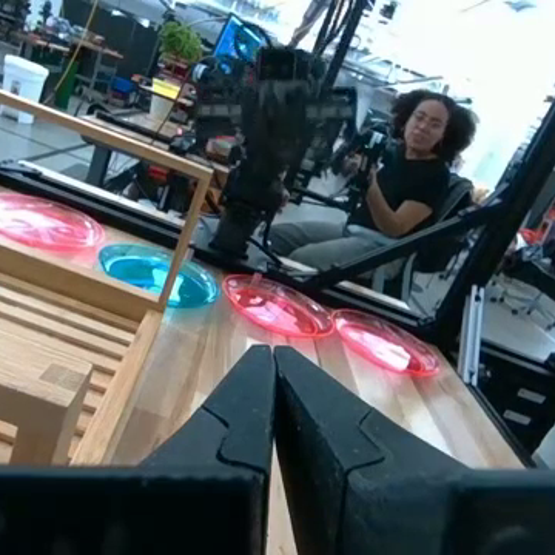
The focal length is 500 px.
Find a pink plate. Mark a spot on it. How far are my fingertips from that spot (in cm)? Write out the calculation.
Where the fingertips would meet: at (277, 369), depth ~ 11.0 cm
Pink plate: at (376, 339), depth ~ 70.6 cm
Ahead = object depth - fingertip depth = 70.6 - 11.0 = 59.6 cm
Right of the fingertips ~ 19.5 cm
Down from the fingertips ~ 6.3 cm
Distance = sqrt(ahead**2 + right**2 + down**2) = sqrt(59.6**2 + 19.5**2 + 6.3**2) = 63.0 cm
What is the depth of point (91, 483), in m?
0.04
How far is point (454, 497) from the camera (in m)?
0.04
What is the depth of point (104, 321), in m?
0.49
